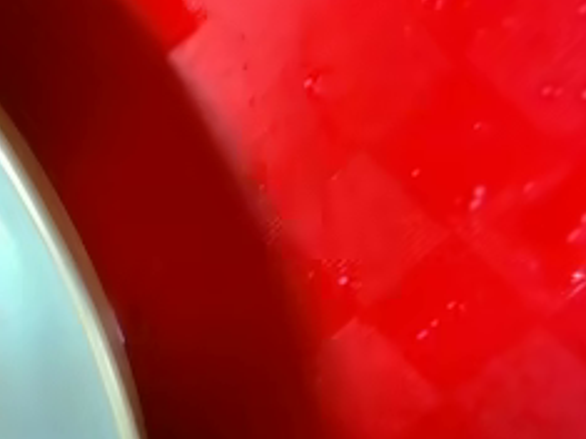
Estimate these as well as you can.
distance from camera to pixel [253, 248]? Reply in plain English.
From the viewpoint of this photo, pixel [253, 248] is 8.9 cm away.
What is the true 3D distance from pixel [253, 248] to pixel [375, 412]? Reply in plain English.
The direct distance between pixel [253, 248] and pixel [375, 412] works out to 2.2 cm.
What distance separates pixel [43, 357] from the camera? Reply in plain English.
The distance from the camera to pixel [43, 357] is 9.0 cm.
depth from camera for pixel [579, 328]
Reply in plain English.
Looking through the camera, pixel [579, 328] is about 8.5 cm away.
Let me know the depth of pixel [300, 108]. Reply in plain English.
Pixel [300, 108] lies at roughly 8.5 cm from the camera.
